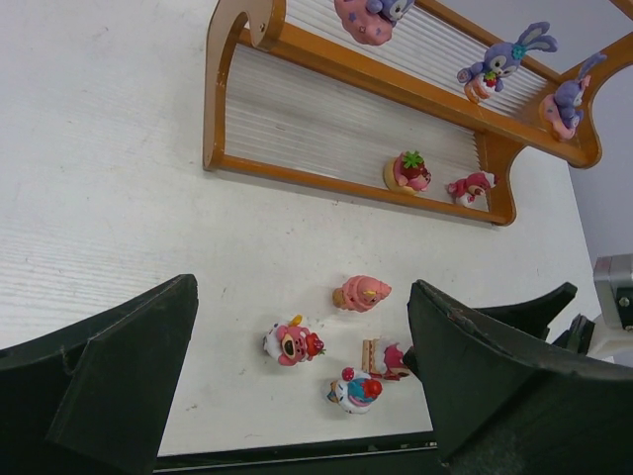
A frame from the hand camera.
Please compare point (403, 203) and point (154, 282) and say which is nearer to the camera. point (154, 282)
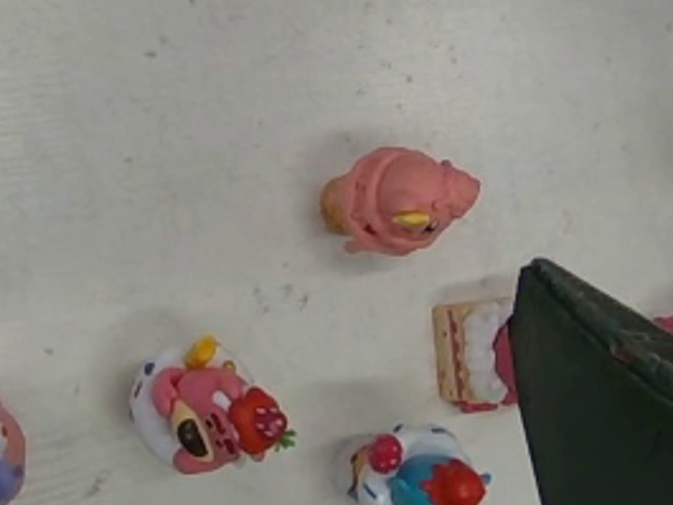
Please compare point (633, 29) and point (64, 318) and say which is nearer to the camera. point (64, 318)
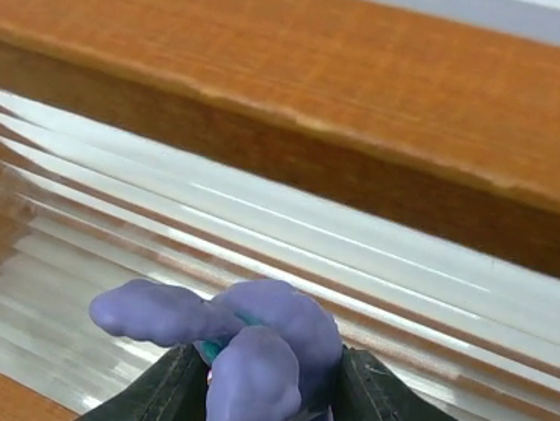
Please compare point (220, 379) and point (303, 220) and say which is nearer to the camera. point (220, 379)
